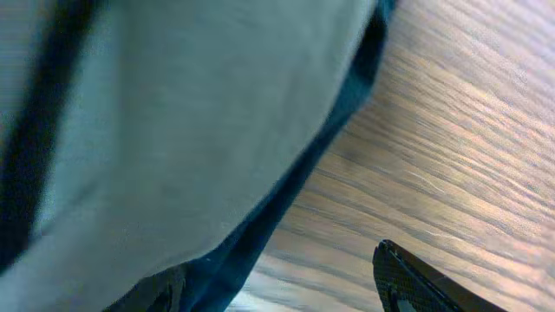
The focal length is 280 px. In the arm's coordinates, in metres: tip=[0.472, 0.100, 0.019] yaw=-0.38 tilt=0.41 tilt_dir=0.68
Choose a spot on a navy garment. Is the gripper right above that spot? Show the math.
Navy garment: pixel (218, 271)
Spot straight below the gripper: (264, 227)
Gap right in the image ≈ -0.020 m
Gap up in the image ≈ -0.020 m
Image right, in the arm's axes = (cos(yaw), sin(yaw)) = (cos(-0.38), sin(-0.38)) = (0.929, -0.371)
Image up, in the arm's axes = (-sin(yaw), cos(yaw)) = (0.371, 0.929)
Move = gap right · image right + gap up · image up = -0.020 · (0.929, -0.371) + (-0.020) · (0.371, 0.929) = (-0.026, -0.011) m
Target = tip + move = (0.472, 0.100) + (-0.026, -0.011) = (0.446, 0.089) m
Length of the move = √((-0.026)² + (-0.011)²) = 0.028 m
Lined up (within 0.02 m)? 0.028 ≥ 0.02, so no
